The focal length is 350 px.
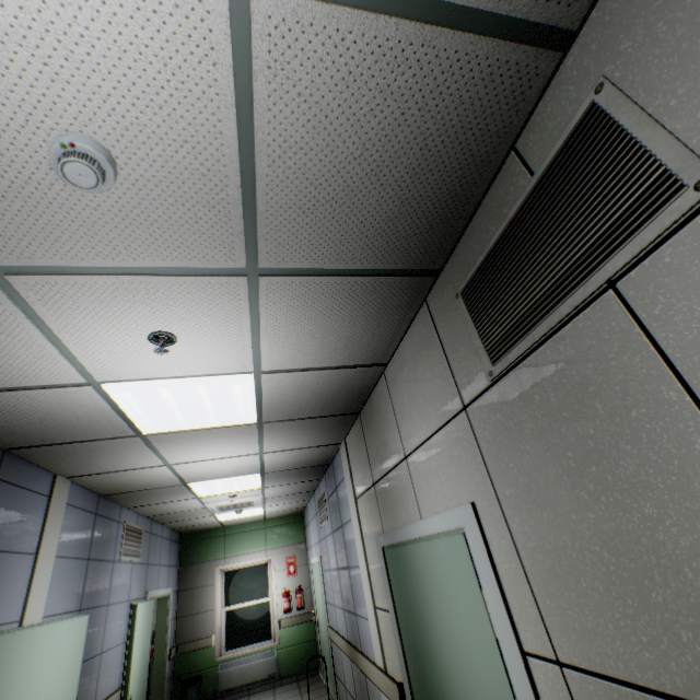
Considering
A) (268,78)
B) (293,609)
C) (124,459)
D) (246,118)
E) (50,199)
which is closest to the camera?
(268,78)

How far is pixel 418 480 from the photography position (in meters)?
2.35

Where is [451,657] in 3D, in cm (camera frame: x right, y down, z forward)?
(58, 177, 202)

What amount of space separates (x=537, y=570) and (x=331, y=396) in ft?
6.51

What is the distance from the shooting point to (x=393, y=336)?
239 centimetres

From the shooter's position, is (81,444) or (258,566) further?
(258,566)

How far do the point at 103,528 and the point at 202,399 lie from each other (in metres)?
3.33

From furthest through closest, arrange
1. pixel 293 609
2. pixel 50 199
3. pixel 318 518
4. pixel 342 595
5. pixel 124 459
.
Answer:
pixel 293 609, pixel 318 518, pixel 342 595, pixel 124 459, pixel 50 199

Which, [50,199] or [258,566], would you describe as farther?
[258,566]

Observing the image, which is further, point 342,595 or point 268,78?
point 342,595

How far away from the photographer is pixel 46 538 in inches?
128

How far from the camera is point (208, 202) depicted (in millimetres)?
1312

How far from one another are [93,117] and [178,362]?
143 centimetres

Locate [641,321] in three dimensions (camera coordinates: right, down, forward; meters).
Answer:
(0.79, -0.08, 0.94)

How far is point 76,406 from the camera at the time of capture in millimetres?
2416

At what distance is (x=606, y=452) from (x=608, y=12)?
126cm

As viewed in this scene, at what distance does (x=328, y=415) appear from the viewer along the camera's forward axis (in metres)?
3.45

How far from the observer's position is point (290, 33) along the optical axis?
94 cm

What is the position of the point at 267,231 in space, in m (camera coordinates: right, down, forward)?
(-0.35, -0.50, 1.47)

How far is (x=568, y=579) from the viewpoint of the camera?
1218 millimetres

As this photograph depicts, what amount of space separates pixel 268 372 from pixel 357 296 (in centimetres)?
97

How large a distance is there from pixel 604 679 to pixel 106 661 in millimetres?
5807

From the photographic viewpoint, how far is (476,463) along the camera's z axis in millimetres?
1704
